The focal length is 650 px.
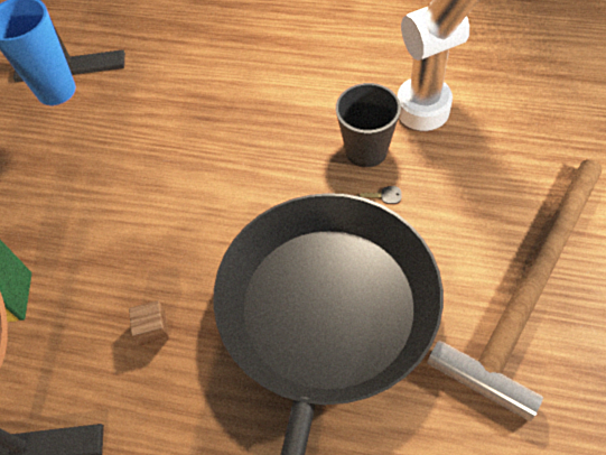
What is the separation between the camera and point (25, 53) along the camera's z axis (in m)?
0.675

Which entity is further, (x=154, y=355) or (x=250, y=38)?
(x=250, y=38)

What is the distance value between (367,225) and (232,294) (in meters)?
0.173

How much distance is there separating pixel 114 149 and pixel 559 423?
615mm

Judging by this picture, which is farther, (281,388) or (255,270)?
(255,270)

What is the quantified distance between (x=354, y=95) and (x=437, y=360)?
32.3 cm

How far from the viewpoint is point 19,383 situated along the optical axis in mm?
695

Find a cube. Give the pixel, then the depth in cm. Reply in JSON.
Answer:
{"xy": [148, 323], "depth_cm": 68.6}

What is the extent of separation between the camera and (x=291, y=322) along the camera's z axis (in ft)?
2.321

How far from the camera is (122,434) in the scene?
0.662 metres

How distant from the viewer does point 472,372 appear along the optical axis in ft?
2.120

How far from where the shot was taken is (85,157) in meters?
0.846

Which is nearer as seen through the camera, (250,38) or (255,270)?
(255,270)

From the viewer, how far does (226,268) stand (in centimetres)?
70.7

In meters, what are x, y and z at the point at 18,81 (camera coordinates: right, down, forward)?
(-0.411, -0.211, 0.920)

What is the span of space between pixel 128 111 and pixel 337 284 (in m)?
0.390

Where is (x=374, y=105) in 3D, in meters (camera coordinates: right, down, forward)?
(0.088, -0.149, 0.791)

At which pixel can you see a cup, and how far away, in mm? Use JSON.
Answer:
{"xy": [31, 48], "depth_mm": 674}

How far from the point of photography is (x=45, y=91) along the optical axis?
0.733 m
